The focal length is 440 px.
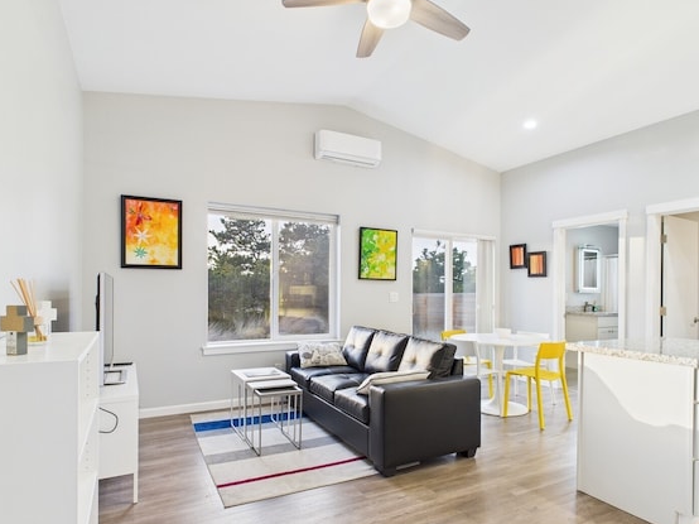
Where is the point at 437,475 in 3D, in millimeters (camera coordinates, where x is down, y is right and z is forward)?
(1480, 610, 2991)

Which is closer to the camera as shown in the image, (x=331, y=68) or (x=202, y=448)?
(x=202, y=448)

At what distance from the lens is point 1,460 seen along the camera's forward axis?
1103mm

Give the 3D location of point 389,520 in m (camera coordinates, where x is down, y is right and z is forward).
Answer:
(1.44, 0.22, 2.40)

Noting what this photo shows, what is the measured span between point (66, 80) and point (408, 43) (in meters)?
2.68

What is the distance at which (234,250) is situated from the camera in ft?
15.9

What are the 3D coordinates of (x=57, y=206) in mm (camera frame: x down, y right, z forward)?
(-360, -1906, 2962)

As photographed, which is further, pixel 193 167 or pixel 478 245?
pixel 478 245

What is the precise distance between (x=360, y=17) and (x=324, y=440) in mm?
3366

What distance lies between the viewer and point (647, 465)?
2.34m

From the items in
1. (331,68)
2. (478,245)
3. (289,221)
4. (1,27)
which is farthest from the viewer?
(478,245)

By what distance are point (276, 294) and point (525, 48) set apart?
3455mm

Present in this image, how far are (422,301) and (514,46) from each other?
3.33 meters

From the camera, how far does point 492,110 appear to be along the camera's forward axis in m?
4.90

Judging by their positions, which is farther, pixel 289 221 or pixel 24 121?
pixel 289 221

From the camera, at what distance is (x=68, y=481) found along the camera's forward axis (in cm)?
115

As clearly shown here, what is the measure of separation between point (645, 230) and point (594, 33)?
235 centimetres

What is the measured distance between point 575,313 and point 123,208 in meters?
6.12

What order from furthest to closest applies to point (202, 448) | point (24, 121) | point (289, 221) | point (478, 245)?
point (478, 245) → point (289, 221) → point (202, 448) → point (24, 121)

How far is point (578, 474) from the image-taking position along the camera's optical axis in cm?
273

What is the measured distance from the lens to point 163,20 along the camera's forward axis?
3171 mm

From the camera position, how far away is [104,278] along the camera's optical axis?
2.83 m

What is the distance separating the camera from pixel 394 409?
295cm
